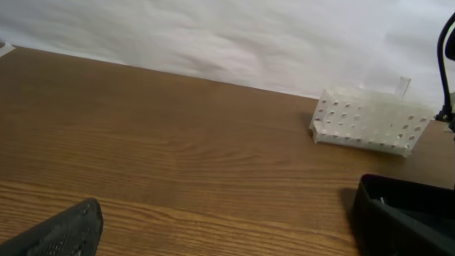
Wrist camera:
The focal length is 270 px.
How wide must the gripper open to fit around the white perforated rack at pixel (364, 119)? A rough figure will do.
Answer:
4 inches.
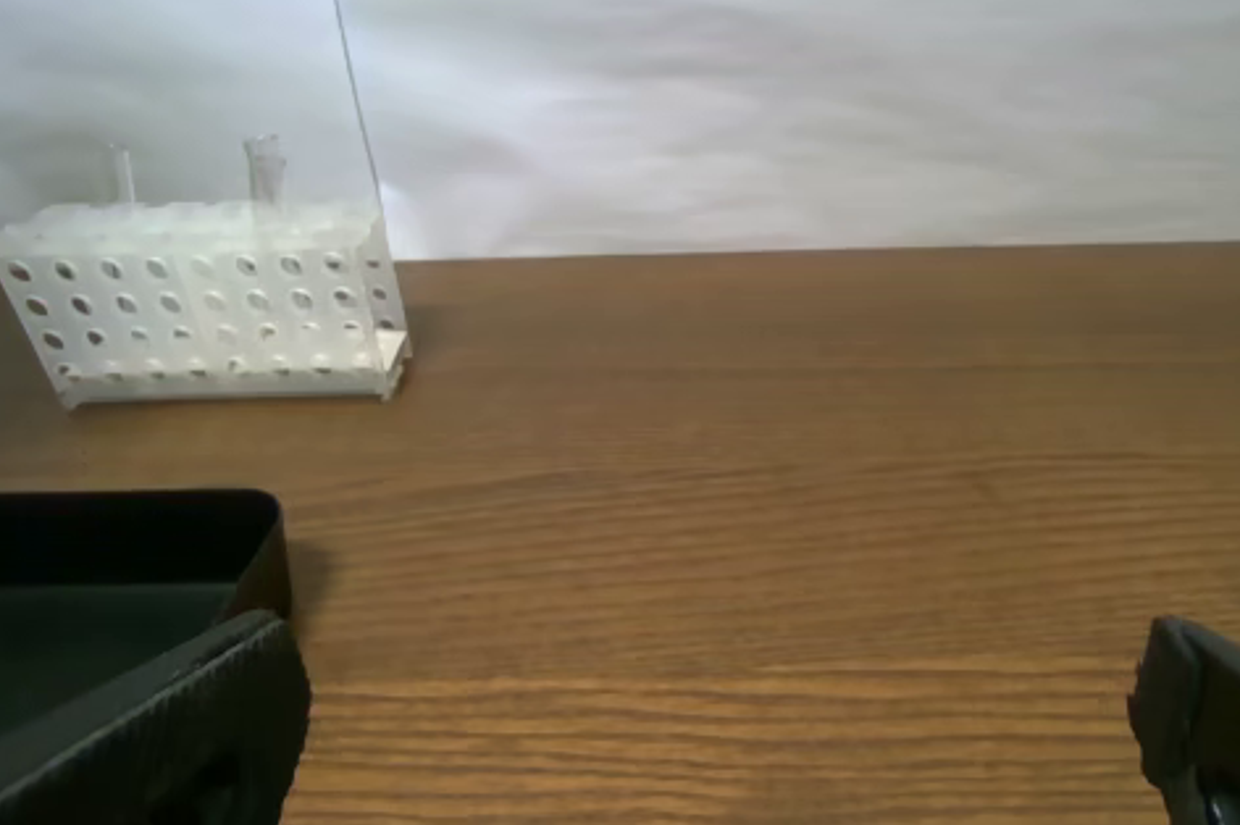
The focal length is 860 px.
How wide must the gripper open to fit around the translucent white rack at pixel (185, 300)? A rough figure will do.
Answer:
4 inches.
